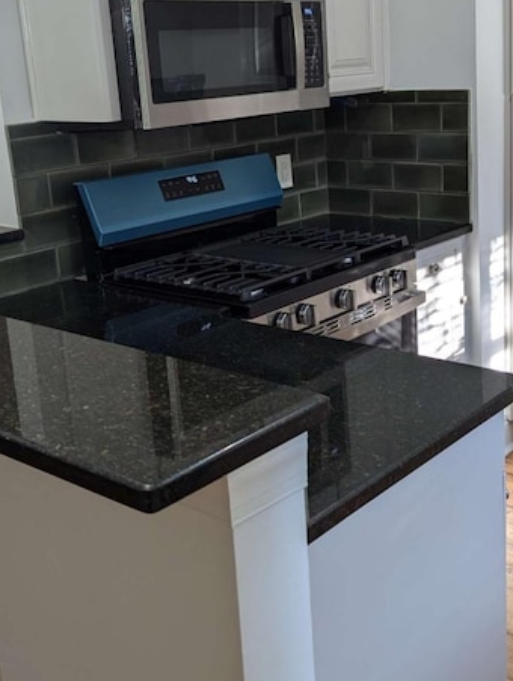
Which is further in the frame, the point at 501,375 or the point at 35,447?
the point at 501,375

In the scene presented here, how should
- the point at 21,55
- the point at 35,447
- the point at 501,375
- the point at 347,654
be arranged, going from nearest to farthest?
the point at 35,447 < the point at 347,654 < the point at 501,375 < the point at 21,55

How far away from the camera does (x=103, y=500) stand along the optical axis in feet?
3.92

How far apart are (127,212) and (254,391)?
5.16ft

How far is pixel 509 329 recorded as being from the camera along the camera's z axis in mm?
3179

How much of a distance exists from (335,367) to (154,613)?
2.06 ft

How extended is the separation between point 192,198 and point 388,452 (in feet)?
5.28

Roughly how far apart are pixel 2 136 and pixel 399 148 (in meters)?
1.38

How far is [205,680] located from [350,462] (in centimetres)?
35

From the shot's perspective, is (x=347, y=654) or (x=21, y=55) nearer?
(x=347, y=654)

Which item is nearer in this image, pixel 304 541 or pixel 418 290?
pixel 304 541

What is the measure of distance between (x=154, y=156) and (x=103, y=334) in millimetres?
858

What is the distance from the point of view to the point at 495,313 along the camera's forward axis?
10.2 feet

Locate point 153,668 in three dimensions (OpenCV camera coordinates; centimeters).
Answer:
(-13, 42, 122)

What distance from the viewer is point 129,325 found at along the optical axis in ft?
6.88

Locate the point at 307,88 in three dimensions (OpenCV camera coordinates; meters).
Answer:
(0.15, -0.75, 2.62)

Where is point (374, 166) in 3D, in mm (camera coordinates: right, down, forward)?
(429, -629, 3177)

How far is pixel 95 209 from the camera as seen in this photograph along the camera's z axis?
2.50 metres

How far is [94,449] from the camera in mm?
1009

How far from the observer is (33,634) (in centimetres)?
142

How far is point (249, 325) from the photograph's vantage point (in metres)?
1.99

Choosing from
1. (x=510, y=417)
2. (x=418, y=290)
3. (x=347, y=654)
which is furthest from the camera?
(x=510, y=417)

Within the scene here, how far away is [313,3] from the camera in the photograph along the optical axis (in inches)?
102
